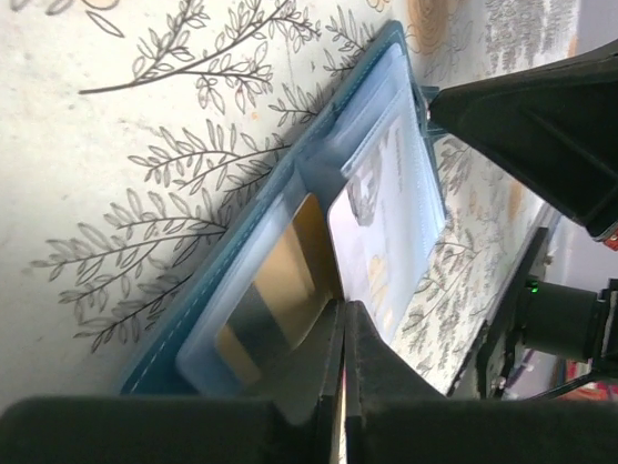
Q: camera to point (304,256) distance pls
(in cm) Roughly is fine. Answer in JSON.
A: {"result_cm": 14}
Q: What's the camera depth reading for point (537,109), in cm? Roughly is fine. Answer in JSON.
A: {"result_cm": 18}
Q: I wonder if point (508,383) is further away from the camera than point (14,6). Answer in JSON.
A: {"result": true}
